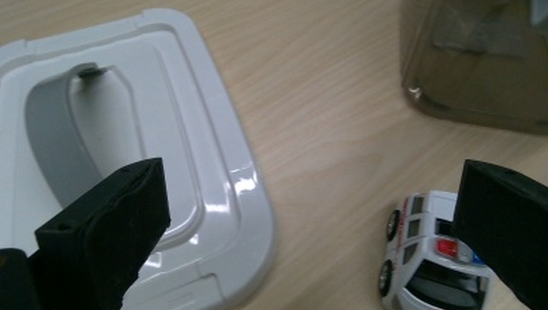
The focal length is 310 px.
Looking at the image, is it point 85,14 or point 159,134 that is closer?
point 159,134

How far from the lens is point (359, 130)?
20.7 centimetres

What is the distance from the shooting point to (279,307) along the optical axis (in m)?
0.15

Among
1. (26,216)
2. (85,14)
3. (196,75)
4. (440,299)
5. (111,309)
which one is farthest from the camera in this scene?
(85,14)

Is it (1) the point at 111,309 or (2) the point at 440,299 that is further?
(2) the point at 440,299

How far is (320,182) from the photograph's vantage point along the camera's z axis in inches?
7.39

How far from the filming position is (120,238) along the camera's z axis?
7.0 centimetres

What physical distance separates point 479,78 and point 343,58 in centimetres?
10.4

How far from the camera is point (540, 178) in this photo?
185 mm

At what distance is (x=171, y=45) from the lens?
0.24m

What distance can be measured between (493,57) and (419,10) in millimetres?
75

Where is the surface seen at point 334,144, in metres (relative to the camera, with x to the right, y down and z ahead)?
(0.040, -0.007, 0.202)

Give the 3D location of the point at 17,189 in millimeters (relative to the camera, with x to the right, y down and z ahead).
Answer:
(-157, 21, 191)

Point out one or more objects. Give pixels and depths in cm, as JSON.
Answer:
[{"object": "tub", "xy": [478, 64], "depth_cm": 23.3}, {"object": "lid", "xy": [217, 190], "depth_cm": 17.9}, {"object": "toy ambulance", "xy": [426, 264], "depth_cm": 13.0}]

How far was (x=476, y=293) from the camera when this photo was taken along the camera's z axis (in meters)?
0.13

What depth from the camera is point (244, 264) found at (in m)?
0.15

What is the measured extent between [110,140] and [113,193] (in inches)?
5.93

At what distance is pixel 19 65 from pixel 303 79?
0.22 metres
